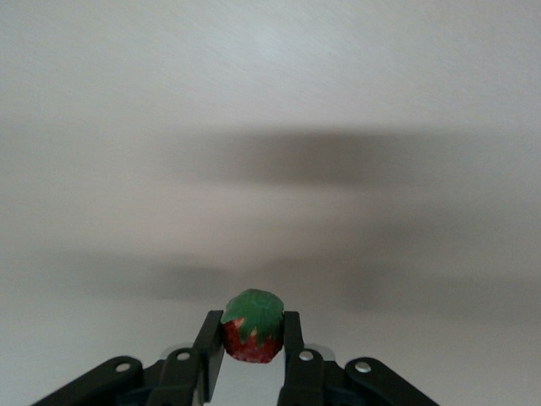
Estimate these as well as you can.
(1) Does the strawberry stretch wider than 0.6 inches?
Solution: yes
